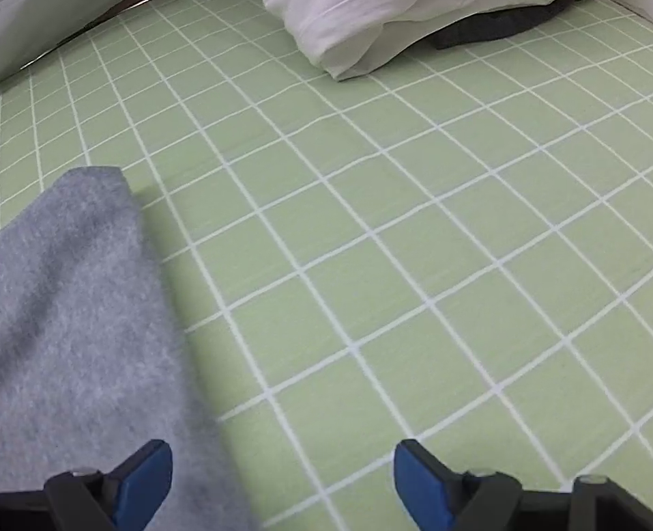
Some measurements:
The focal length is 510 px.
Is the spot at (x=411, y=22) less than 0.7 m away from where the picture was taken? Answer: yep
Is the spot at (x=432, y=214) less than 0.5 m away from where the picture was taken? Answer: yep
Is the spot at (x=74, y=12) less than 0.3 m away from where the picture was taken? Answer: nope
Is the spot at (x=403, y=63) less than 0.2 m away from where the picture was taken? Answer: nope
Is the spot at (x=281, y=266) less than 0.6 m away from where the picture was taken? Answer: yep
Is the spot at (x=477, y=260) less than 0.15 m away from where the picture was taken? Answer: nope
